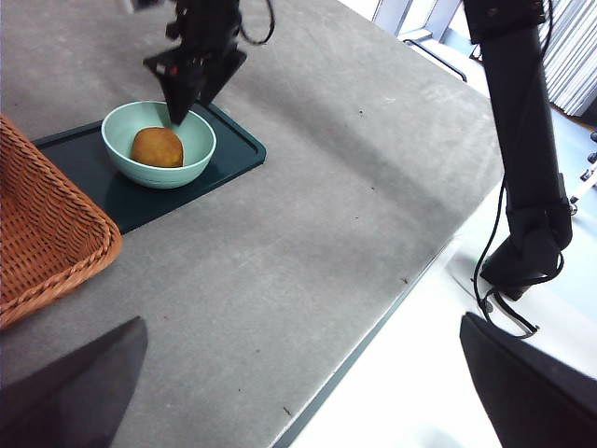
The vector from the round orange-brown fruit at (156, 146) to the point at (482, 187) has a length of 52.3 cm.
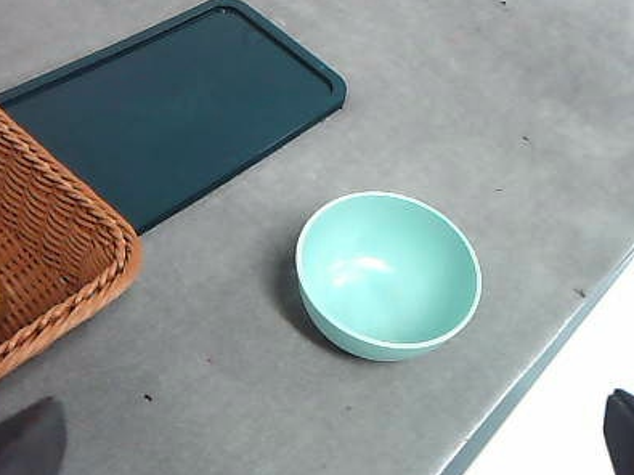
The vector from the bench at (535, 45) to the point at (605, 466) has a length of 43.2 cm.
